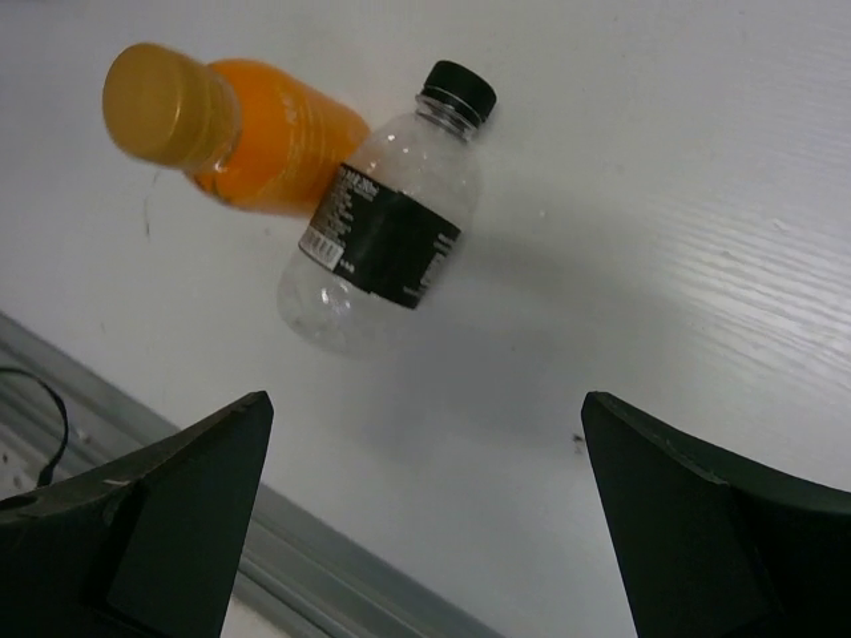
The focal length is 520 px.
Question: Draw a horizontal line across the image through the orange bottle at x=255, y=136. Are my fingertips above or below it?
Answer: Below

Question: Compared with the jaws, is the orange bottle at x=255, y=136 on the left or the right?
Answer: Left

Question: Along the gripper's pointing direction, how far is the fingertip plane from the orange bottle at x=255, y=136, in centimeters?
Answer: Approx. 10.4 centimeters

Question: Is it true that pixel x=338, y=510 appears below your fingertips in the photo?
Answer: Yes

